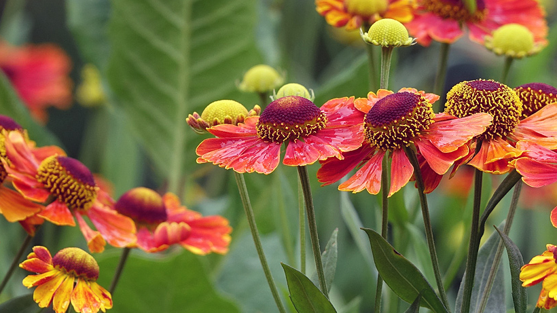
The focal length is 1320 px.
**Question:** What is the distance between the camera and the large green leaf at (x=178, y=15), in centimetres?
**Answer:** approx. 61.3 cm

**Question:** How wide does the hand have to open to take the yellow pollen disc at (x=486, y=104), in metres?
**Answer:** approx. 0.023 m

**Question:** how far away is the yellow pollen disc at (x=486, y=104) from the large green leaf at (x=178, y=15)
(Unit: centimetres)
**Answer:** approx. 26.5 cm

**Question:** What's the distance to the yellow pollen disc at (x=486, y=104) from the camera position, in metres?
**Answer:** approx. 0.383 m

